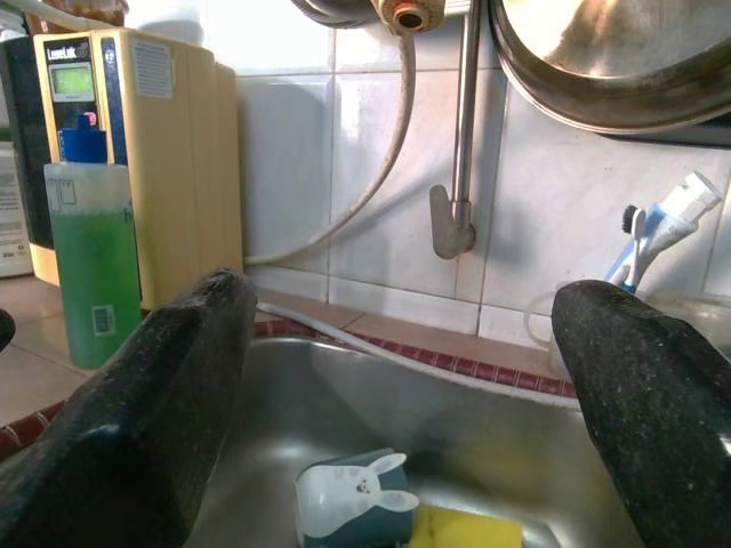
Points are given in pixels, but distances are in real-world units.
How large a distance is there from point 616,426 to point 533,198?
40.9 centimetres

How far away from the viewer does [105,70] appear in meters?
0.42

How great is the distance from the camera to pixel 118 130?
1.417ft

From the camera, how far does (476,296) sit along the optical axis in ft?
1.65

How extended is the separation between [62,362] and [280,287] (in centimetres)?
26.5

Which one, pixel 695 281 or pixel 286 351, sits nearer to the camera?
pixel 695 281

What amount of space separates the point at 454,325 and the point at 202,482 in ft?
1.52

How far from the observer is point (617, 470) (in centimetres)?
7.8

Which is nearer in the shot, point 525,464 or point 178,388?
point 178,388

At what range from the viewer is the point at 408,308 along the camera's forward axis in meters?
0.54

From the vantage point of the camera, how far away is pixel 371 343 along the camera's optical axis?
1.574 feet

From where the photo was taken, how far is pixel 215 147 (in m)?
0.52

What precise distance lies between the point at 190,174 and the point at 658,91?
1.426 ft

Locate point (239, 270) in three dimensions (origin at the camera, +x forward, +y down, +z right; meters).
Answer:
(0.595, 0.005, -0.164)

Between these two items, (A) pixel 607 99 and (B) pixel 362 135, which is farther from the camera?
(B) pixel 362 135

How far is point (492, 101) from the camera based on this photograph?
45.3 cm

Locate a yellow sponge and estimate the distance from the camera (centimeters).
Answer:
(464, 531), 40.6 centimeters

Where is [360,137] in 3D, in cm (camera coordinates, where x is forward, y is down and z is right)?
(52.4, -14.7, -0.6)
